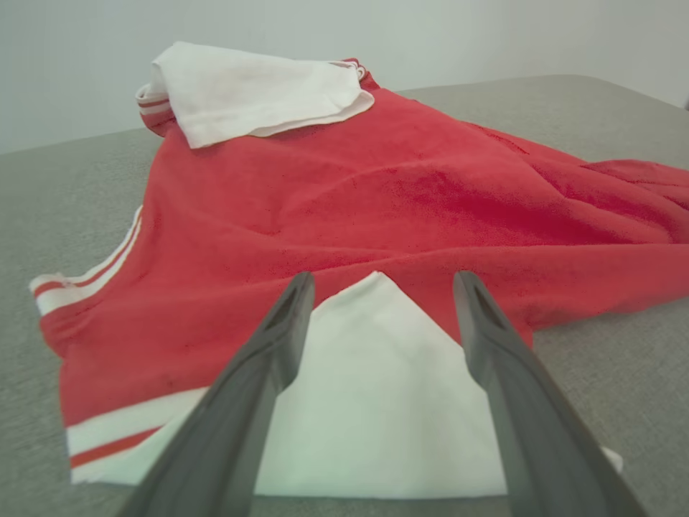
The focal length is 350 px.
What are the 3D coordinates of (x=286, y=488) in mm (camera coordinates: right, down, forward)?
(-19, 74, 108)

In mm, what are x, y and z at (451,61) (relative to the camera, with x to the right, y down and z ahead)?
(191, -350, 603)

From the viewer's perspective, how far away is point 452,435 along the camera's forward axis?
0.12 meters

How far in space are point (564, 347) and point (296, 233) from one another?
14.7cm

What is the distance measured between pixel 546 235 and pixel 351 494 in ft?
0.53

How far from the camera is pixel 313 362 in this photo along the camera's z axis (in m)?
0.14

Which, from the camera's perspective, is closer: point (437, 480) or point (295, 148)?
point (437, 480)

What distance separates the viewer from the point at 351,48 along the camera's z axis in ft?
1.74

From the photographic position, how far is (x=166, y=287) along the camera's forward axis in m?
0.16

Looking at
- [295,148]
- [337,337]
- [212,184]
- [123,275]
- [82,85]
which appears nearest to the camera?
[337,337]

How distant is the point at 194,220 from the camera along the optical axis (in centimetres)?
18.2

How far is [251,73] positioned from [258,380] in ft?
0.69

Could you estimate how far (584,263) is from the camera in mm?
158

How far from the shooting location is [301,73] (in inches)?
9.71

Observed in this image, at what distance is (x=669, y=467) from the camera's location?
0.11 m

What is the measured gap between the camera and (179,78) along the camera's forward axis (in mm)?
195

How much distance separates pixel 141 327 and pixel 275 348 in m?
0.09

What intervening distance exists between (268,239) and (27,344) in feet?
0.35

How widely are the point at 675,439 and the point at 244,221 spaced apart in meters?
0.22

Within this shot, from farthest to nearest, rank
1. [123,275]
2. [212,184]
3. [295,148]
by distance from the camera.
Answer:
[295,148]
[212,184]
[123,275]

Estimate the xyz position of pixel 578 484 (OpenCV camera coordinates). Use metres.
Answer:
(0.037, 0.035, 0.048)

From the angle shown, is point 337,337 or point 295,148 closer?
point 337,337
